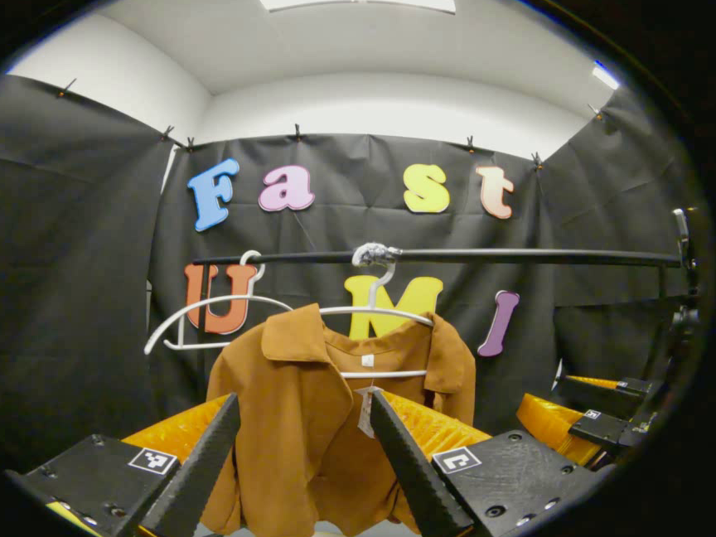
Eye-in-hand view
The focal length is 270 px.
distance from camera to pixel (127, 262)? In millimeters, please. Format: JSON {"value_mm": 686}
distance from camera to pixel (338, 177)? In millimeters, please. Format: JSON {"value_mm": 911}
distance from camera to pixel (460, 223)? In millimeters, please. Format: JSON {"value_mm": 852}
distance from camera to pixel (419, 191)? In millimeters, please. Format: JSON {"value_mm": 875}
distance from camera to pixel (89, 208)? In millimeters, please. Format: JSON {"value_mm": 537}
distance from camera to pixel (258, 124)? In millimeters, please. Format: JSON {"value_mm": 1367}
